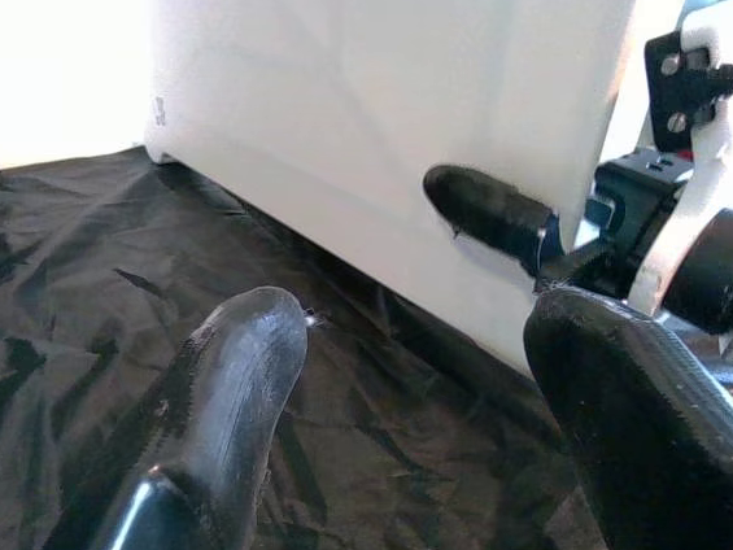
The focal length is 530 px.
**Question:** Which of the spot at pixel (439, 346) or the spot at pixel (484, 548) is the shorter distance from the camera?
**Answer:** spot at pixel (484, 548)

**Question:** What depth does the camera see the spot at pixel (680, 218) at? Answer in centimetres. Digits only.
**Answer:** 19.5

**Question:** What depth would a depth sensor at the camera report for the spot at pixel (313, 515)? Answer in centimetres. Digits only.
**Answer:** 21.3

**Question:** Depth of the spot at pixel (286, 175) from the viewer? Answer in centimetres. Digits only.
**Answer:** 38.6

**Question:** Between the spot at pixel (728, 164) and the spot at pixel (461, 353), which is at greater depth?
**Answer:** spot at pixel (461, 353)

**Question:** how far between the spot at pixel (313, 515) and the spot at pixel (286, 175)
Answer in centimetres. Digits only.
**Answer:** 24.6

